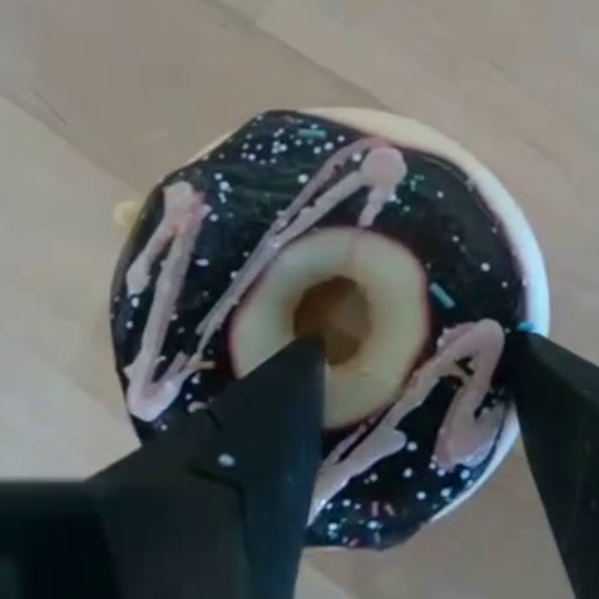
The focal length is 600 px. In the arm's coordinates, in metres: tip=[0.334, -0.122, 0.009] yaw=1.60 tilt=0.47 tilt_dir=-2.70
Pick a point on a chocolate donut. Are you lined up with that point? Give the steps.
Chocolate donut: pixel (318, 289)
Spot straight below the gripper: (429, 371)
Offset right in the picture ≈ -0.019 m
Offset up in the picture ≈ 0.016 m
Picture right, in the arm's axes = (cos(yaw), sin(yaw)) = (cos(1.60), sin(1.60)) = (-0.029, 1.000)
Picture up, in the arm's axes = (-sin(yaw), cos(yaw)) = (-1.000, -0.029)
Move = offset right × picture right + offset up × picture up = -0.019 × (-0.029, 1.000) + 0.016 × (-1.000, -0.029) = (-0.015, -0.019) m
Target = tip + move = (0.334, -0.122) + (-0.015, -0.019) = (0.319, -0.141) m
Distance to move = √((-0.015)² + (-0.019)²) = 0.024 m
Lined up (within 0.02 m)? 0.024 ≥ 0.02, so no
